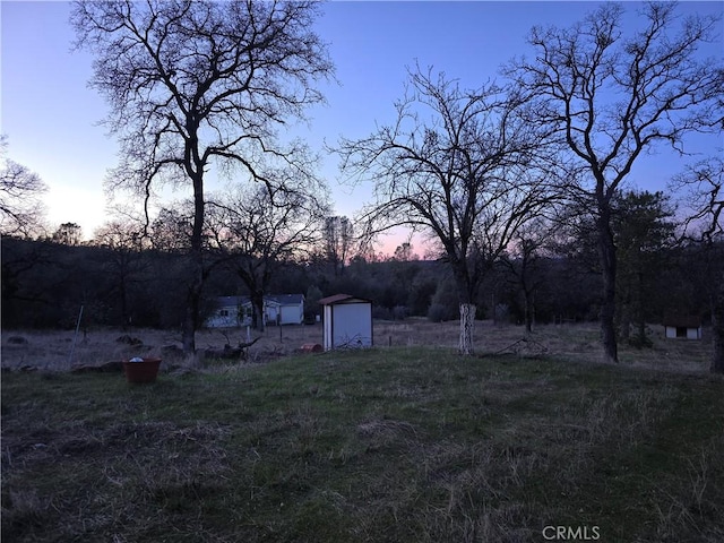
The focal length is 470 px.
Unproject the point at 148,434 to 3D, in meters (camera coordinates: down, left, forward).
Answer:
(1.99, 2.59, 5.67)

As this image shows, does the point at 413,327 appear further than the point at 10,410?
Yes

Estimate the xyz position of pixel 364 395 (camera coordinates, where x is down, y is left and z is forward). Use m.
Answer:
(2.17, -0.05, 8.16)

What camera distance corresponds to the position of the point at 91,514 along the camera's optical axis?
11.8ft

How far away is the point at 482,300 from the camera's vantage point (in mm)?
54438

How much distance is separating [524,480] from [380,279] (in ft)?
233

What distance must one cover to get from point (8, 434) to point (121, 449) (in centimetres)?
172

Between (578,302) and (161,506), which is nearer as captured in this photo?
(161,506)

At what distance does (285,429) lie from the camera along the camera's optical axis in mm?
5945

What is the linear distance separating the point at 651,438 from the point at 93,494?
604 centimetres

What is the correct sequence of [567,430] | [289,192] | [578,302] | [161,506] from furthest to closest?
[578,302]
[289,192]
[567,430]
[161,506]

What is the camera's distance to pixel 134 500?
12.5ft

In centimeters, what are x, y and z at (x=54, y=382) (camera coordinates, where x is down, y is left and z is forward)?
(232, 639, 970)

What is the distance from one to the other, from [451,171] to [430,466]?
1008 centimetres

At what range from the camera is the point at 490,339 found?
96.2 feet

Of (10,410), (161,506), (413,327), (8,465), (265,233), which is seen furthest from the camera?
(413,327)

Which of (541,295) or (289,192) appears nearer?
(289,192)

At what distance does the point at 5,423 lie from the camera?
6.25 m

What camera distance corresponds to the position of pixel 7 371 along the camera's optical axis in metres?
10.9

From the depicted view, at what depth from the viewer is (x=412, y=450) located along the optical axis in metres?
5.16

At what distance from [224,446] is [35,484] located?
69.1 inches

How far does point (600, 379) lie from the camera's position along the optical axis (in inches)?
400

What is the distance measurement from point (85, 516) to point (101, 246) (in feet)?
142
